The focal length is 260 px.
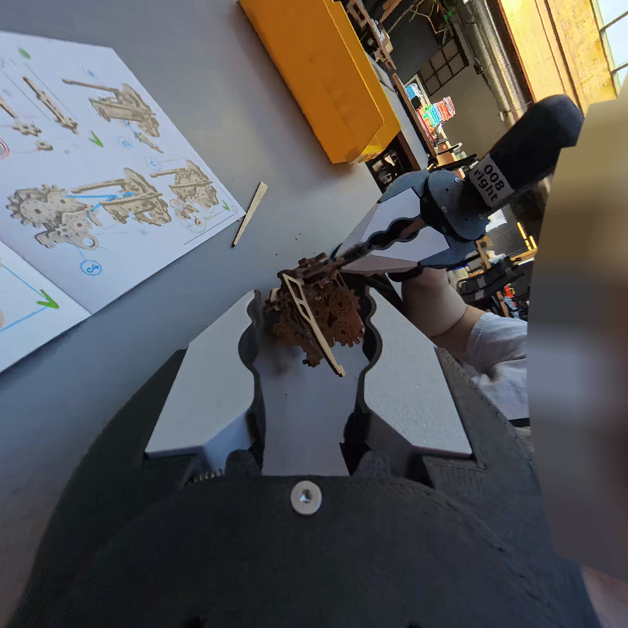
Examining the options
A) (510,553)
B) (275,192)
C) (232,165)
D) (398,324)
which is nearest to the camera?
(510,553)

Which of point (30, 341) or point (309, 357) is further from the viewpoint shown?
point (309, 357)

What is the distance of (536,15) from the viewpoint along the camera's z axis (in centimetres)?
459.1

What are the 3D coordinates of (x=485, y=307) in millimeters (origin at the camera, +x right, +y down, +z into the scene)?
(2110, -78, 3240)

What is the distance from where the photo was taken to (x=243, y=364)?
0.09 m

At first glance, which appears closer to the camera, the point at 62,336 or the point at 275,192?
the point at 62,336

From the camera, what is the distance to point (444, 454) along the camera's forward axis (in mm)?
61

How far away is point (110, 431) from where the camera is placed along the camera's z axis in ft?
0.22

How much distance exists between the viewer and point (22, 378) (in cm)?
10.6

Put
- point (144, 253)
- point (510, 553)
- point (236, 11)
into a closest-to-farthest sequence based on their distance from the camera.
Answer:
point (510, 553)
point (144, 253)
point (236, 11)

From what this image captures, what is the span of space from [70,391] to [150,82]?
23.9cm

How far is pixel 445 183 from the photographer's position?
0.791ft

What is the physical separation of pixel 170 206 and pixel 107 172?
0.04m

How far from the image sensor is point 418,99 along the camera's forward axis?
8.603ft

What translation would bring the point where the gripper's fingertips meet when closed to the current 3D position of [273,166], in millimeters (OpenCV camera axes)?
(-47, -158, 155)

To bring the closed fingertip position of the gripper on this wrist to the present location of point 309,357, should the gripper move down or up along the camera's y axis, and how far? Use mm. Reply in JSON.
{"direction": "down", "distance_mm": 47}

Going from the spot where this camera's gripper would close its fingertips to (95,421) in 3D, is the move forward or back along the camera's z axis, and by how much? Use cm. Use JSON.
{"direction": "back", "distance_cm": 3.5}

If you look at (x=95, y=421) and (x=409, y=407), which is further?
(x=95, y=421)

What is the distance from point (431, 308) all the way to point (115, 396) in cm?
41.7

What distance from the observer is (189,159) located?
21.3 cm

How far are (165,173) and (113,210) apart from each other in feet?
0.19

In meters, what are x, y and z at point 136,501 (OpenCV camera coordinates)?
(-0.036, 0.038, 0.053)

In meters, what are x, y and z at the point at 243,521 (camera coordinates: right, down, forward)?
(-0.013, 0.037, 0.047)

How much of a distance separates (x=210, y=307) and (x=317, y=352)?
8.1cm

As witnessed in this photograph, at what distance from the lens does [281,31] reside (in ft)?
1.27

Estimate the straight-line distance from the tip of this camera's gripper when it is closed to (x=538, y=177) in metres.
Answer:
0.19

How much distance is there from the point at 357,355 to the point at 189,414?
0.812 ft
